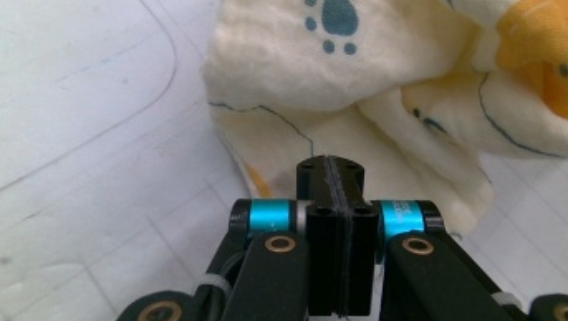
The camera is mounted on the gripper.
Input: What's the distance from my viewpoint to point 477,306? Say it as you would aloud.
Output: two inches
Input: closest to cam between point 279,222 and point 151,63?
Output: point 279,222
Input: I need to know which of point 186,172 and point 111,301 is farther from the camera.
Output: point 186,172
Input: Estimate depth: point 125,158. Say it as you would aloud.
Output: four inches
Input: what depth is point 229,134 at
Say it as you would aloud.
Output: four inches
